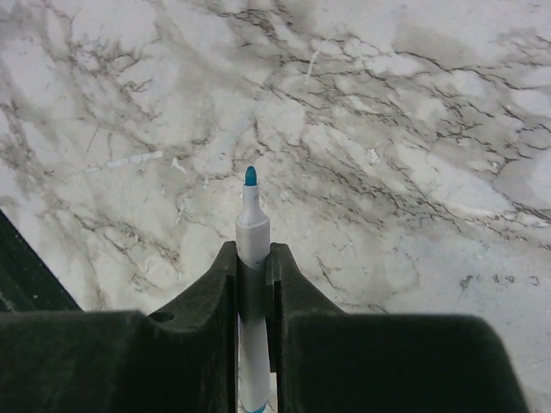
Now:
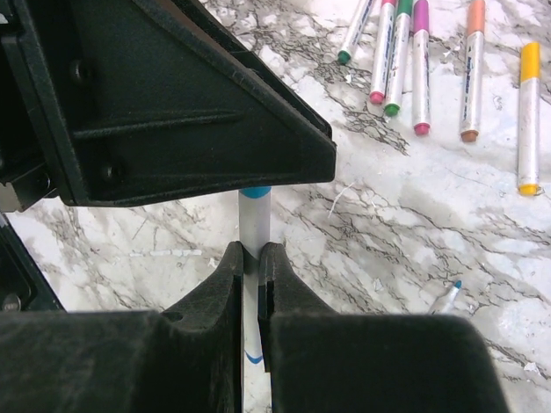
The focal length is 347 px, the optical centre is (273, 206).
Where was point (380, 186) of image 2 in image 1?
[367, 31]
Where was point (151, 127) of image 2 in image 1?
moved
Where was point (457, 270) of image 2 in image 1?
[474, 121]
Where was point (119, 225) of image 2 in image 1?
[71, 139]
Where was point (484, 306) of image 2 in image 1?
[512, 161]
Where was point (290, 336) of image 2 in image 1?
on the gripper
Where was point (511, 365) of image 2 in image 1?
[549, 230]
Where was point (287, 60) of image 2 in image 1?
out of view
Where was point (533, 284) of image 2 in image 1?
out of view
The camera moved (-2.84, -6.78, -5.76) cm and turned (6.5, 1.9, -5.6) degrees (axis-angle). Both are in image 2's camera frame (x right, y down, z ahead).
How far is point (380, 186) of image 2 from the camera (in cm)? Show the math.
Match in image 1: (367, 31)
Lens distortion: small
Corrected for the turn = (367, 31) rotated by (-6.5, -1.9, 5.6) degrees = (364, 88)
Parallax in y = 88 - 186 = -98 px
Pixels from centre = 88 - 206 = -118 px
Depth = (focal length * move down - pixels from centre * move ahead) / parallax = (347 * (-6.78) - (-118) * (-5.76)) / (-98) = (-2352.66 - 679.68) / (-98) = -3032.34 / (-98) = 30.9 cm
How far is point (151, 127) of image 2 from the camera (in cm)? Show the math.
Match in image 1: it moved, so can't triangulate
Depth by eye ~ 10.2 cm
